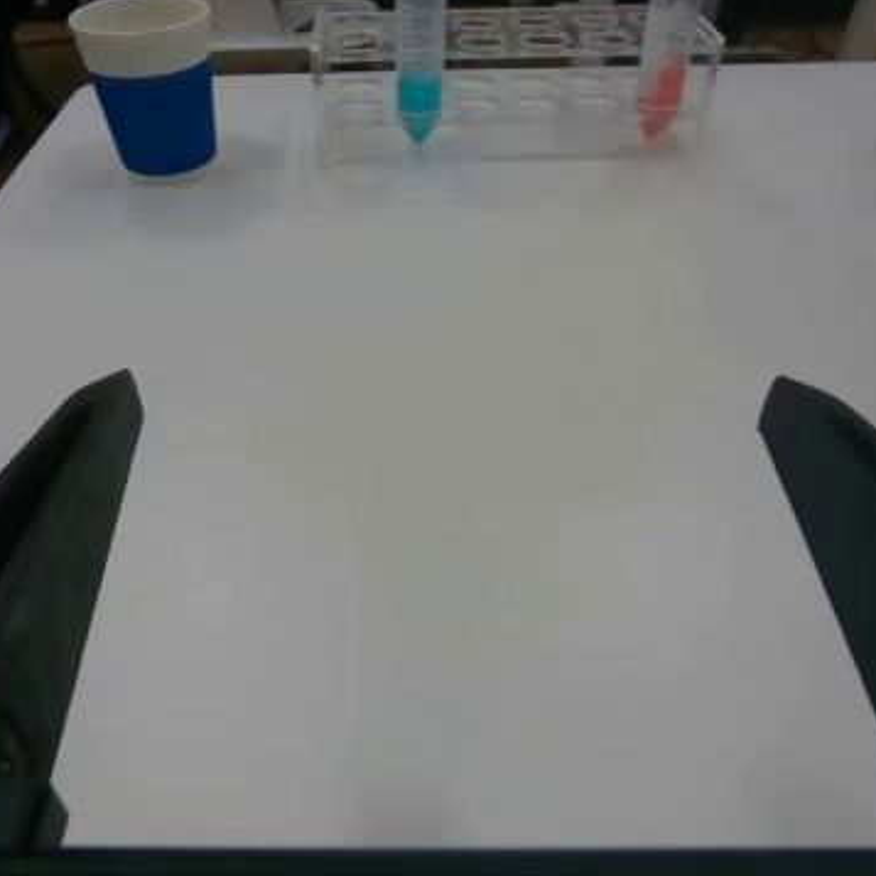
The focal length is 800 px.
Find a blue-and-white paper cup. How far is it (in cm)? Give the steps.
Location: (170, 57)
Endpoints: (97, 87), (212, 82)
Span in pixels = √((212 − 97)² + (87 − 82)²) = 115 px
Physical span ≈ 6.4 cm
Distance = focal length × physical span ÷ span in pixels = 800 × 6.4 ÷ 115 = 44.5 cm
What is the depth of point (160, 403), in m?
0.338
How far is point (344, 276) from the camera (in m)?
0.408
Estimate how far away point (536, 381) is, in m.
0.344
